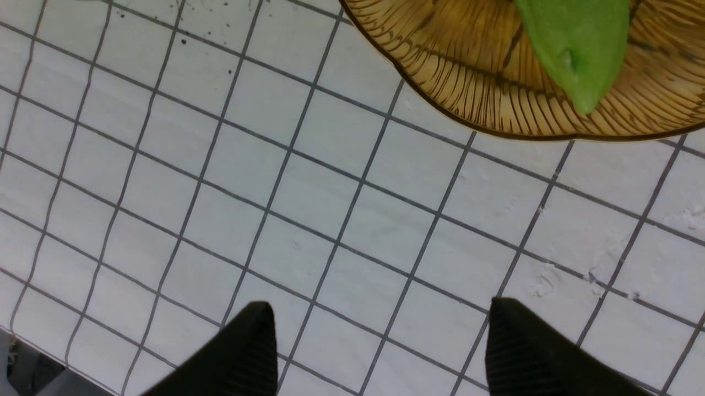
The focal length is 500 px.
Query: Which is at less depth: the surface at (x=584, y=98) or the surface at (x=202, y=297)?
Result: Checking the surface at (x=584, y=98) against the surface at (x=202, y=297), the one with less depth is the surface at (x=584, y=98).
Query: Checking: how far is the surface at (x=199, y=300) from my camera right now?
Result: From the viewpoint of this photo, the surface at (x=199, y=300) is 0.322 m away.
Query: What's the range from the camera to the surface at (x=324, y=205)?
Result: The depth of the surface at (x=324, y=205) is 0.301 m.
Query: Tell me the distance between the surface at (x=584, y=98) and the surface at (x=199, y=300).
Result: Measured in 3D, the distance from the surface at (x=584, y=98) to the surface at (x=199, y=300) is 0.252 m.
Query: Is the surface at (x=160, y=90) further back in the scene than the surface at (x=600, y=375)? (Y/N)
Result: Y
